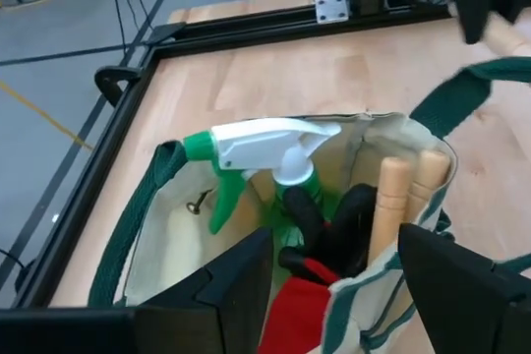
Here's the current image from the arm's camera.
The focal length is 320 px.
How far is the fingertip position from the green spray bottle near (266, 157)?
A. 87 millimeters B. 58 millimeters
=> A
